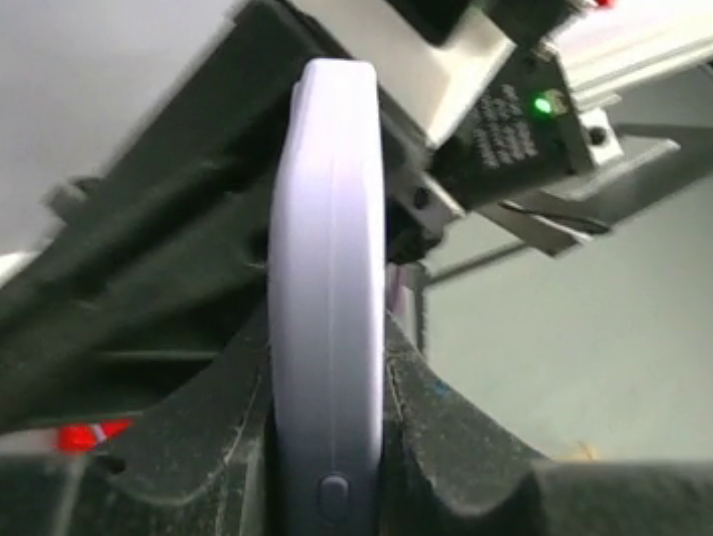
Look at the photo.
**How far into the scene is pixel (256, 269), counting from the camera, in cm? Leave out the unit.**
19.3

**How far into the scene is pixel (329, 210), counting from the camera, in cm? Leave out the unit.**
9.0

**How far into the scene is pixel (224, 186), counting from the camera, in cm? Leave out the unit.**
19.8

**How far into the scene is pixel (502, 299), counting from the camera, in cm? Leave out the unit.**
305.2

